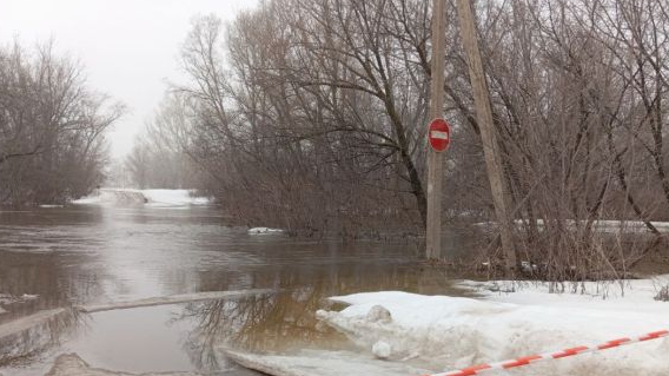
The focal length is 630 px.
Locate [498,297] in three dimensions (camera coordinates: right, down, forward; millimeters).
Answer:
(2290, 1526, 8722)

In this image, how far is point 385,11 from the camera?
57.8ft

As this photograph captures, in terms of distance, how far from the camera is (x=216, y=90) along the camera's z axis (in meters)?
36.5

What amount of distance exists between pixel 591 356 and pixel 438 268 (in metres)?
7.13

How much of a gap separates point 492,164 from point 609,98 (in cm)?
256

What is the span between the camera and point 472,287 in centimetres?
996

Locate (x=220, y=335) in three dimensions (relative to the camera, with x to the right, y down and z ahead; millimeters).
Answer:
(-1302, 1687, 7231)

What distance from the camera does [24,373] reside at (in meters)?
5.55

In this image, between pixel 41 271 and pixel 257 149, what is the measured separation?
1302 cm

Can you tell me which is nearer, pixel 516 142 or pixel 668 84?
pixel 516 142

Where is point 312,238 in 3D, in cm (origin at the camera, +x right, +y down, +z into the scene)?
(-72, 168, 2097)

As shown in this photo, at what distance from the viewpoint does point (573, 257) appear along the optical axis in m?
9.69

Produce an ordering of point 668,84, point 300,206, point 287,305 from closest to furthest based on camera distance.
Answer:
point 287,305, point 668,84, point 300,206

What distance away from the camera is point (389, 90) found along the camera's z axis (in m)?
18.6

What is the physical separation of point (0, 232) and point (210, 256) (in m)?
9.69

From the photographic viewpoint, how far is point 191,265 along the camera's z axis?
523 inches

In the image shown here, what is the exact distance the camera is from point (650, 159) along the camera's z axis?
539 inches

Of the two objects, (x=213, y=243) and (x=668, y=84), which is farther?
(x=213, y=243)

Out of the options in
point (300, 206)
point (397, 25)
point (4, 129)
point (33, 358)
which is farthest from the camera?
point (4, 129)

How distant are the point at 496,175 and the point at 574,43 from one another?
4462 millimetres

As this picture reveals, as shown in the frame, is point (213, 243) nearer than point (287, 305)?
No

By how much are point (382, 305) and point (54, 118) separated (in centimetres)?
5051

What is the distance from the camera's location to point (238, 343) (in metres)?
6.82
